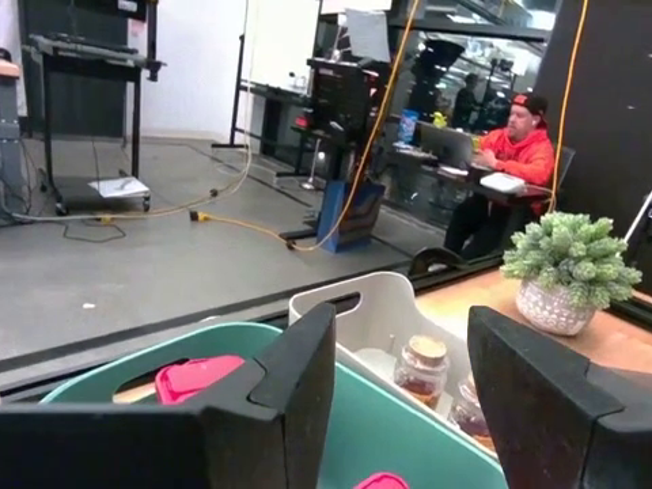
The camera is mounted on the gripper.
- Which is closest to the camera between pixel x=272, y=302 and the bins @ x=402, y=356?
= bins @ x=402, y=356
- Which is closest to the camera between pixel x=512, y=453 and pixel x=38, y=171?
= pixel x=512, y=453
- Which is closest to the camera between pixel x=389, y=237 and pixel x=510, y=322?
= pixel x=510, y=322
